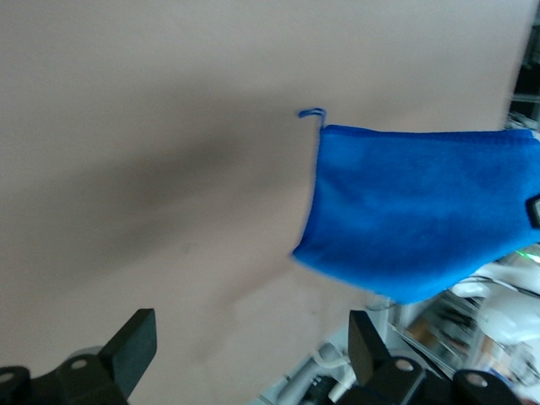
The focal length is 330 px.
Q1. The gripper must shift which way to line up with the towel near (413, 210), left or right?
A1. Right

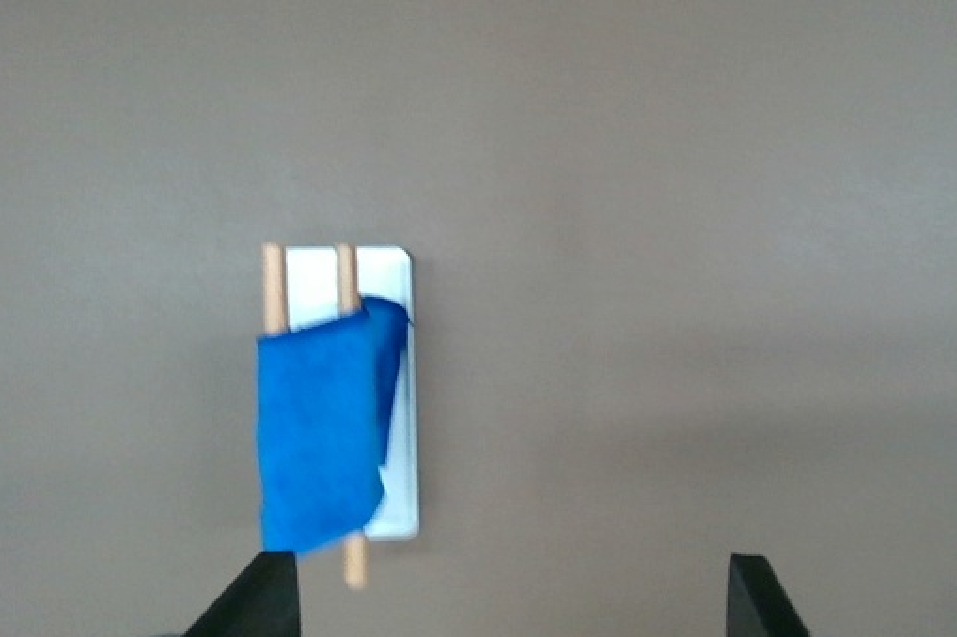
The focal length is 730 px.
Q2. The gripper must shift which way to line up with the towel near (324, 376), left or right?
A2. Left

